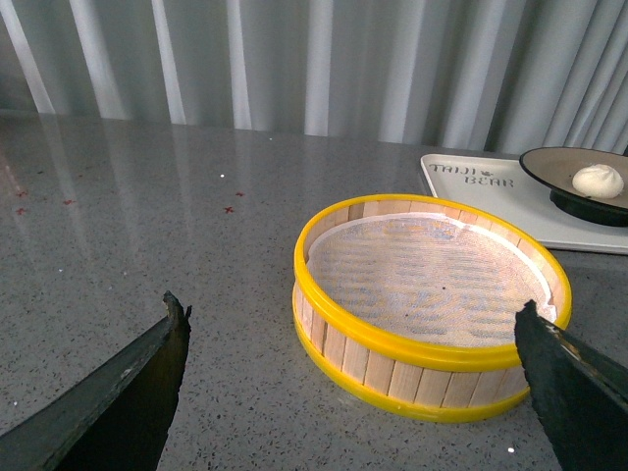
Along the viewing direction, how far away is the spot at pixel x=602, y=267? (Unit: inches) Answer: Close to 17.3 inches.
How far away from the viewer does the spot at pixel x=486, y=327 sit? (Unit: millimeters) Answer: I'd estimate 309 millimeters.
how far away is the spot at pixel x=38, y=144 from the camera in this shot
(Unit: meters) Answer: The depth is 0.681 meters.
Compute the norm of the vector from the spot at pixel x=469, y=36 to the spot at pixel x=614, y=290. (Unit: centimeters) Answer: It comes to 48.5 centimeters.
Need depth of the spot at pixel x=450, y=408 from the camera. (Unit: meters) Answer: I'd estimate 0.258 meters.
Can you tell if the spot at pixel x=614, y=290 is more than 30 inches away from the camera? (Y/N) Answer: N
